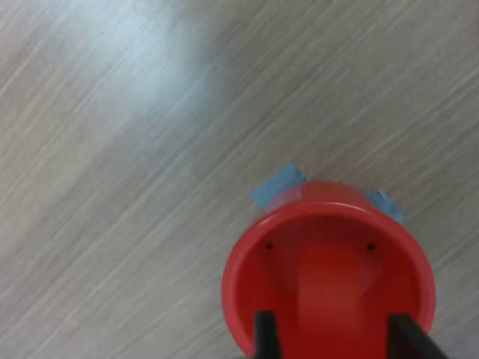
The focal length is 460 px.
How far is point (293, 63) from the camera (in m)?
0.257
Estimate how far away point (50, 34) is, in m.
0.271
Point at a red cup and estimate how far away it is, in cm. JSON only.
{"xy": [325, 261], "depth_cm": 27.7}
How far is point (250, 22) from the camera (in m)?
0.255
